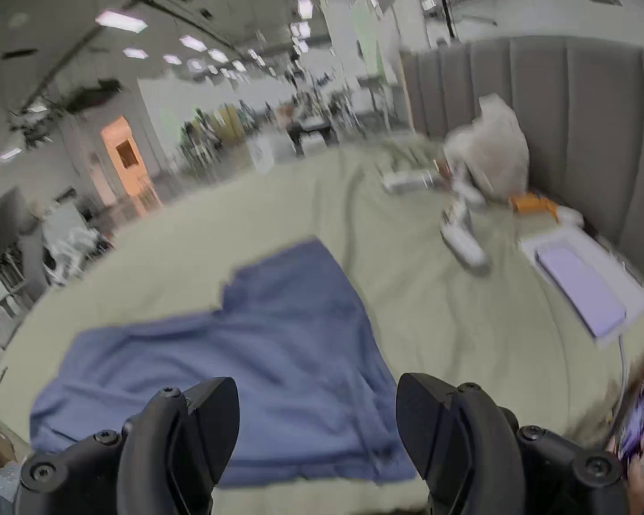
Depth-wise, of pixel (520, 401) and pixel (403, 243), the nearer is pixel (520, 401).
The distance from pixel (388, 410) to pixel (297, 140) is 162.7 in.
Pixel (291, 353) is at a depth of 10.9 in.
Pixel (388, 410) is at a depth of 8.0 in.
